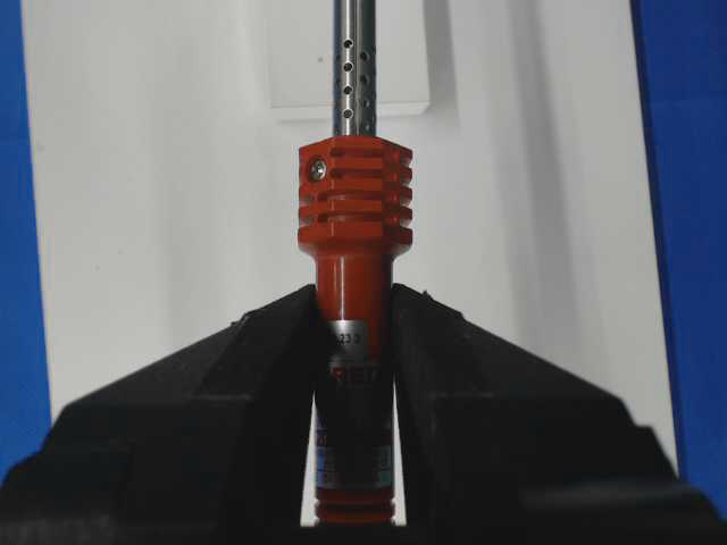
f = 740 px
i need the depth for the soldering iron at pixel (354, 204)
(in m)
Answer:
0.148 m.
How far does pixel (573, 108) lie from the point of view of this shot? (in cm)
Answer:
27.9 cm.
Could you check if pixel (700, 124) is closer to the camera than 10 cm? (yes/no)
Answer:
No.
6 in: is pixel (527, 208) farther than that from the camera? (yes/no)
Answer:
Yes.
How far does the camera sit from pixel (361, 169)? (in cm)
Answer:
15.0 cm.
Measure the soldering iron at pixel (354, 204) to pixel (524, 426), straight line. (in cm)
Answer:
8.0 cm.
